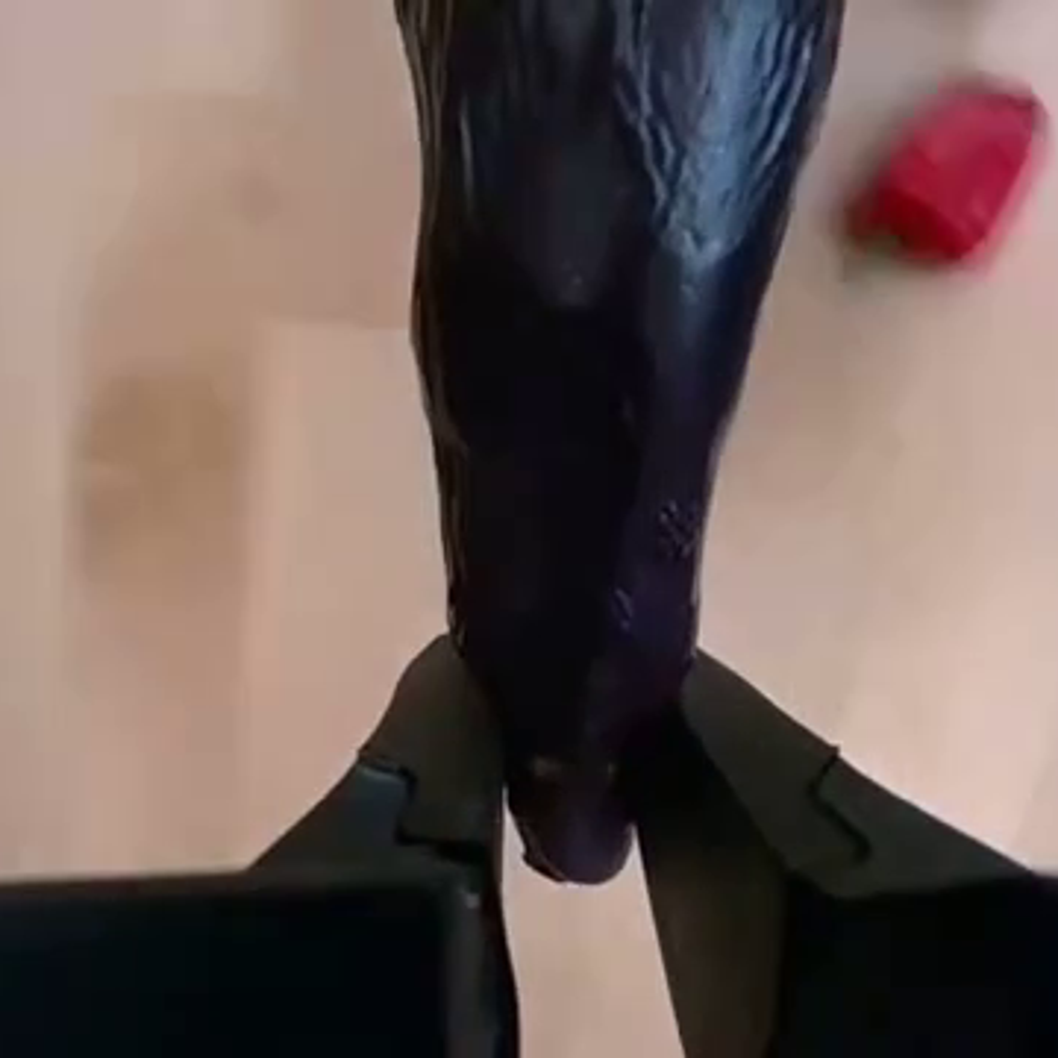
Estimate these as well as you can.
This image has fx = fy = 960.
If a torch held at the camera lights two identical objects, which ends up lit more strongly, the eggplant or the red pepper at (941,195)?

The eggplant

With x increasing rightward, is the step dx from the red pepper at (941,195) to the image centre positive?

No

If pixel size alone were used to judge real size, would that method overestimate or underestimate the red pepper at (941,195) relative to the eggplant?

Underestimate

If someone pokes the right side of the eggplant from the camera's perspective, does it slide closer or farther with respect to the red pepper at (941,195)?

Farther

